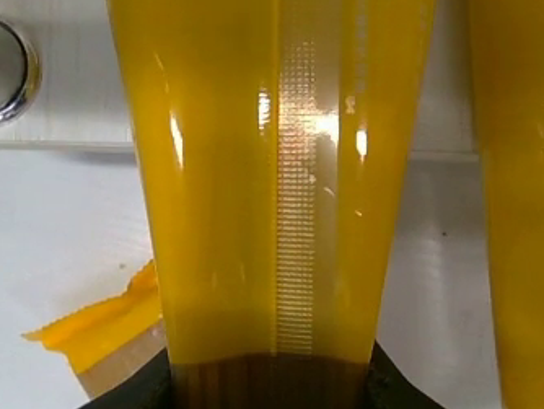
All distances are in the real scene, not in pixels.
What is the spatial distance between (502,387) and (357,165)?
0.074 m

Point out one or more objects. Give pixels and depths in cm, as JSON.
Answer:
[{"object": "yellow spaghetti pack", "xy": [287, 113], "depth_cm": 10.5}]

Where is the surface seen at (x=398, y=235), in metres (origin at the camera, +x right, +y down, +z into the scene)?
(0.045, 0.011, 0.228)

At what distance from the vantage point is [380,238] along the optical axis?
0.110m

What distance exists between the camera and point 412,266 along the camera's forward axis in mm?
226

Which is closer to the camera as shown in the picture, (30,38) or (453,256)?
(30,38)

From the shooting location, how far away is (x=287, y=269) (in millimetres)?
107

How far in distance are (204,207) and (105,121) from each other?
0.266 feet

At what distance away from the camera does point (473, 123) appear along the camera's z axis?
15.3 centimetres

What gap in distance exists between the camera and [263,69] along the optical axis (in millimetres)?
104

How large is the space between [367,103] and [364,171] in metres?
0.011

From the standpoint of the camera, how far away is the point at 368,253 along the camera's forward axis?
0.109 meters

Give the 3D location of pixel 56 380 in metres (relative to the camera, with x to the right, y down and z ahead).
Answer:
(-0.084, 0.069, 0.247)

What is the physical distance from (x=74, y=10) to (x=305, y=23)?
0.323 ft

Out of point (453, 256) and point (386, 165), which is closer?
point (386, 165)

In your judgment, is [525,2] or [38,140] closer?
[525,2]

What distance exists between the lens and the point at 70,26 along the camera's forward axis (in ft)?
0.587

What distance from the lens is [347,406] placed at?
0.110 m
